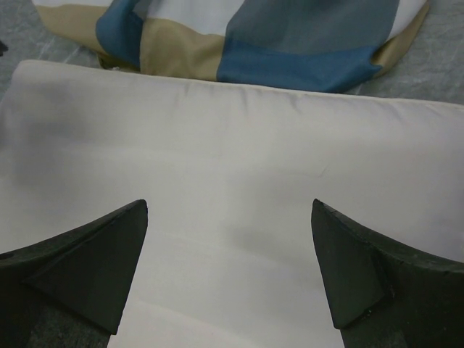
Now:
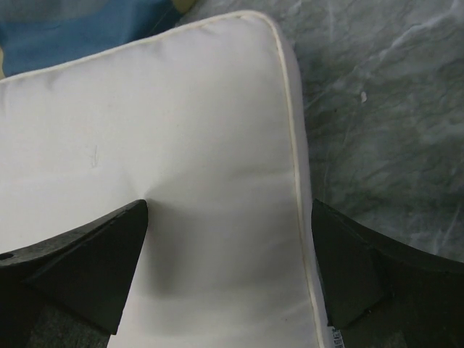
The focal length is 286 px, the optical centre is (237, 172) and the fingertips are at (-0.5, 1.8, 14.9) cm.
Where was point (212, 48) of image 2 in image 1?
[441, 125]
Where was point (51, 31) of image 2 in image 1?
[264, 56]
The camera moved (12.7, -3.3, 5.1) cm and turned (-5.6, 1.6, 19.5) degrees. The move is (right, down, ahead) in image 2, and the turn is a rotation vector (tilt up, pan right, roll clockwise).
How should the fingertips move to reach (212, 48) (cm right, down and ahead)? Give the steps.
Same point in image 1: (441, 125)
Lens distortion: small
With the camera's turn undone = (441, 125) rotated by (5.6, -1.6, -19.5) degrees = (403, 32)
Shift in x = 403 − 212 = 191 px
Pixels from centre = 403 − 237 = 166 px
Depth = (focal length × move right − pixels from centre × move ahead) ÷ shift = (286 × 12.7 − 166 × 5.1) ÷ 191 = (3632.2 − 846.6) ÷ 191 = 2785.6 ÷ 191 = 14.6 cm
Right of the camera = (x − centre x) × depth ÷ focal length = (212 − 237) × 14.6 ÷ 286 = -1.3 cm
Down from the camera = (y − centre y) × depth ÷ focal length = (48 − 172) × 14.6 ÷ 286 = -6.3 cm
Offset = (right, down, depth) − fingertips = (-1.3, -6.3, 14.6) − (-0.5, 1.8, 14.9) = (-0.8, -8.1, -0.3) cm
Is that point where the fingertips would close? no
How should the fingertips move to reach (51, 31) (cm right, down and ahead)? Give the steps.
Same point in image 1: (264, 56)
Lens distortion: small
With the camera's turn undone = (264, 56) rotated by (5.6, -1.6, -19.5) degrees = (210, 21)
Shift in x = 210 − 51 = 159 px
Pixels from centre = 210 − 237 = -27 px
Depth = (focal length × move right − pixels from centre × move ahead) ÷ shift = (286 × 12.7 − (-27) × 5.1) ÷ 159 = (3632.2 − (-137.7)) ÷ 159 = 3769.9 ÷ 159 = 23.7 cm
Right of the camera ≈ -15.7 cm
Down from the camera ≈ -11.9 cm
Offset = (right, down, depth) − fingertips = (-15.7, -11.9, 23.7) − (-0.5, 1.8, 14.9) = (-15.2, -13.7, 8.8) cm
Is that point where the fingertips would close? no
